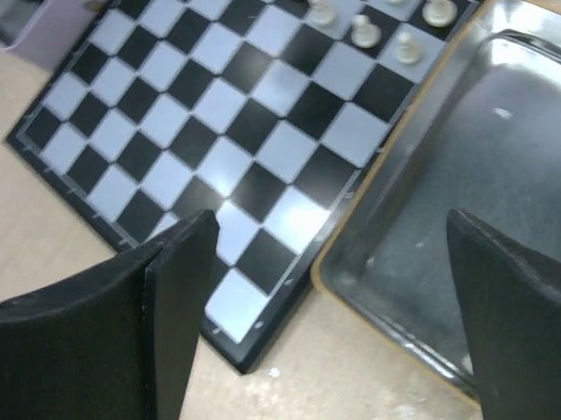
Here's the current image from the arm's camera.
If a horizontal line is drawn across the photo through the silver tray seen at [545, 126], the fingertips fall below it.
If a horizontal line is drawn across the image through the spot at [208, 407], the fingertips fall above it.
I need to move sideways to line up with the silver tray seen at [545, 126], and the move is 12.5cm to the right.
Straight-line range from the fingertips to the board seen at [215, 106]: 20.1cm.
